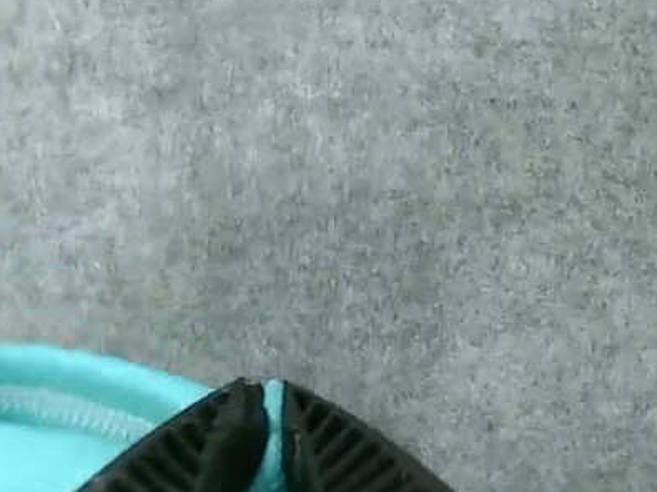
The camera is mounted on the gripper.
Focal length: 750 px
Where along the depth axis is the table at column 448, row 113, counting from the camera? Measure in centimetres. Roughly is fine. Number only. 24
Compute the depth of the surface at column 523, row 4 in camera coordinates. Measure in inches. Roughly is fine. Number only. 10
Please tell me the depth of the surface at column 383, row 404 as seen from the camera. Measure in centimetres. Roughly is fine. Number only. 24
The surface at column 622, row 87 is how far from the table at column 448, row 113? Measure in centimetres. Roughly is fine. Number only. 6
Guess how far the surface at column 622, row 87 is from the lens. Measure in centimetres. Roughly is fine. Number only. 24
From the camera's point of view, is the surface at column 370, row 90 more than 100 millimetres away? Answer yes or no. yes
